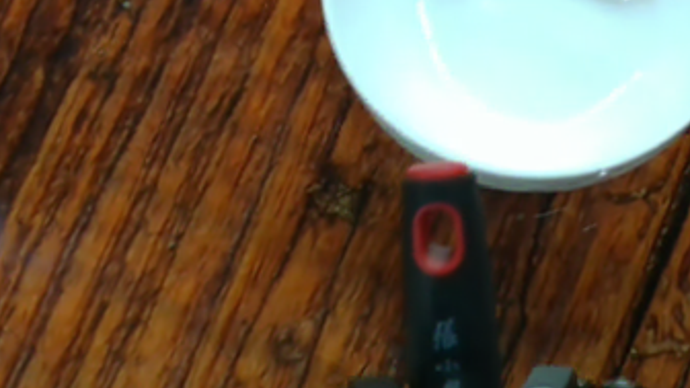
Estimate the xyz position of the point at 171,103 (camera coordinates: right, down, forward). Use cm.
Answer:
(-7.4, -3.9, 41.1)

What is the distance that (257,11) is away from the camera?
16.32 inches

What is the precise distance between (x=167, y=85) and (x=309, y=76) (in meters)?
0.061

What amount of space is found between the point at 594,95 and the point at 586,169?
0.075 meters

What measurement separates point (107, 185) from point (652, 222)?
22.7 cm

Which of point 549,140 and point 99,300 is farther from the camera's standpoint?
point 99,300

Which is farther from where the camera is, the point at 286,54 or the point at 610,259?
the point at 286,54

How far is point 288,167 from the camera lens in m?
0.397

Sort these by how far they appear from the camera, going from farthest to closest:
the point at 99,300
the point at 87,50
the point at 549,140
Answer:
1. the point at 87,50
2. the point at 99,300
3. the point at 549,140

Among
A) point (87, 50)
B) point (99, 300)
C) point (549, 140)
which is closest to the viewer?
point (549, 140)

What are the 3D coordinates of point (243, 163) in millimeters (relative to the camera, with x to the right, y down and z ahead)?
(-42, -13, 400)

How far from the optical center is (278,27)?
1.350ft

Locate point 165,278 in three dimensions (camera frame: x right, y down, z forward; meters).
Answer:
(-0.072, 0.034, 0.394)

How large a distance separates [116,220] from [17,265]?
0.043 meters

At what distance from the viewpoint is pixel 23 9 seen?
432 mm

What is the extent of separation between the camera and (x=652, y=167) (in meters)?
0.373

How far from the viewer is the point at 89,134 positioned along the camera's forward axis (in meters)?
0.413

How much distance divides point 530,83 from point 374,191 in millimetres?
79

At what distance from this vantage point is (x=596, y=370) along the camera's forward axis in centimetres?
35.9

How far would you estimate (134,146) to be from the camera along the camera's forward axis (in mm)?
409

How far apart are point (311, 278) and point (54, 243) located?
0.108 metres

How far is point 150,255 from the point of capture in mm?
397

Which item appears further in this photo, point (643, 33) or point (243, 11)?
point (243, 11)
